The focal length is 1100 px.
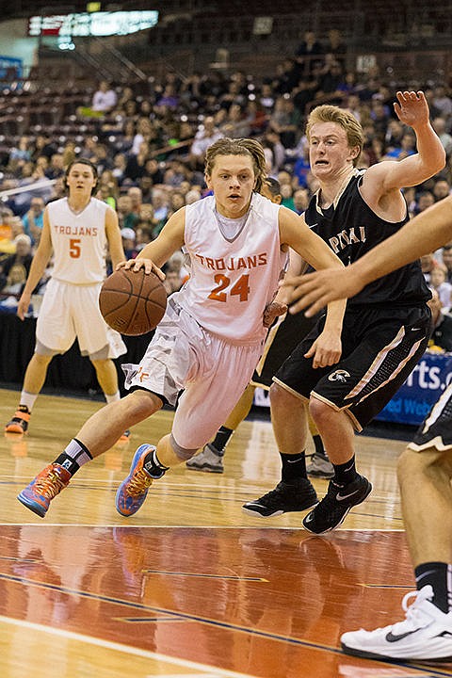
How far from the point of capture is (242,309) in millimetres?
5133

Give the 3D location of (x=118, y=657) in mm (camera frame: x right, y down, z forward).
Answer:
(-285, 842, 2918)

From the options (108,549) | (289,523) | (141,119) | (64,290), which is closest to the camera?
(108,549)

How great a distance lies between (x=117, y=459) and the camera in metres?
7.68

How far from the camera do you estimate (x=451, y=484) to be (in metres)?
3.35

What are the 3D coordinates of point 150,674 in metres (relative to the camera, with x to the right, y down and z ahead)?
(-0.19, 0.85, 2.79)

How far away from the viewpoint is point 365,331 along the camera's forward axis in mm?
5215

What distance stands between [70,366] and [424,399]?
170 inches

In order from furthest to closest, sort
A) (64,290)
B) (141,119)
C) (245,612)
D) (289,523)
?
(141,119)
(64,290)
(289,523)
(245,612)

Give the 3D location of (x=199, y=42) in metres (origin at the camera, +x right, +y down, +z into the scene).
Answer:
(-0.59, -6.53, 24.36)

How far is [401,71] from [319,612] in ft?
57.6

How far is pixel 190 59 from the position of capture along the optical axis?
2403cm

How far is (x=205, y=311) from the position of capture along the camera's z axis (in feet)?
16.9

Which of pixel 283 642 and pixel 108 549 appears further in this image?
pixel 108 549

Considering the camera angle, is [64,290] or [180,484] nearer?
[180,484]

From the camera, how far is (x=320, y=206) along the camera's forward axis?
214 inches

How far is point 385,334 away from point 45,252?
4.24 metres

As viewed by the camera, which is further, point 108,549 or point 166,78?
point 166,78

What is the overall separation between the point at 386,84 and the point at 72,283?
10727 mm

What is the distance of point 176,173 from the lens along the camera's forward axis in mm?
16844

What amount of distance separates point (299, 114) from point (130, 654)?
1601cm

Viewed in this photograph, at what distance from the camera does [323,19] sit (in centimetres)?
2241

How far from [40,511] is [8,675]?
209 centimetres
